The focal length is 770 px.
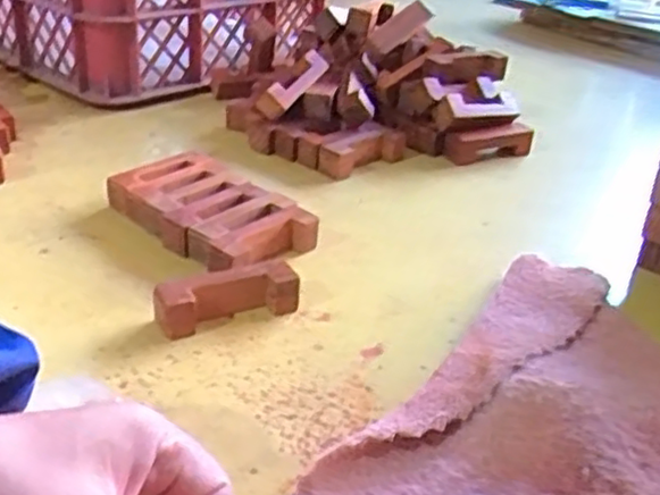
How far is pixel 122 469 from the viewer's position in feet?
0.785

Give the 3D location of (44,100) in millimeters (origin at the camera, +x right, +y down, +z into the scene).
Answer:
(-264, -136, 700)

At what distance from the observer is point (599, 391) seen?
33.9 cm

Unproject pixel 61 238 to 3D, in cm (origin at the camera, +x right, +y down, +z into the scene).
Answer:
(-17.2, -0.5, 48.5)

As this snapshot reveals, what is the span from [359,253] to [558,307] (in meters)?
0.130

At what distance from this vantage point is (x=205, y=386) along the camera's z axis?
14.63 inches

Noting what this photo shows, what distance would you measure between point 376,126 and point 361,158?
0.128ft

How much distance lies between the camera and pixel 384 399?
1.223 ft

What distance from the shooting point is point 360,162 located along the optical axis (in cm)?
61.0

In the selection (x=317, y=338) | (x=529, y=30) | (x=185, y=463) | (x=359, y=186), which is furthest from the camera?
(x=529, y=30)

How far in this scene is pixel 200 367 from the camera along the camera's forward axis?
383 mm

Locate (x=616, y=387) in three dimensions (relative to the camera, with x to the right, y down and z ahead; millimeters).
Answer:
(125, 61, 344)

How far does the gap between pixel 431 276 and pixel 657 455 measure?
0.191 m

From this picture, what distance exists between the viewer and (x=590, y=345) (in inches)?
15.65

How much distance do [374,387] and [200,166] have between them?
0.763 ft

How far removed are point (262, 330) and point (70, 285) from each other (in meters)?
0.120

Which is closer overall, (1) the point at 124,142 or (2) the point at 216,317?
(2) the point at 216,317

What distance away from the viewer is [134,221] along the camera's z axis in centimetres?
50.5

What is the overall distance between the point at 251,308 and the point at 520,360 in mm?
146

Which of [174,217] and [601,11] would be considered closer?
[174,217]

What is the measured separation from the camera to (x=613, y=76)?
91.4 centimetres

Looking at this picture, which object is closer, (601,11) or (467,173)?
(467,173)

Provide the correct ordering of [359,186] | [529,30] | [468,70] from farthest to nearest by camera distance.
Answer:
1. [529,30]
2. [468,70]
3. [359,186]
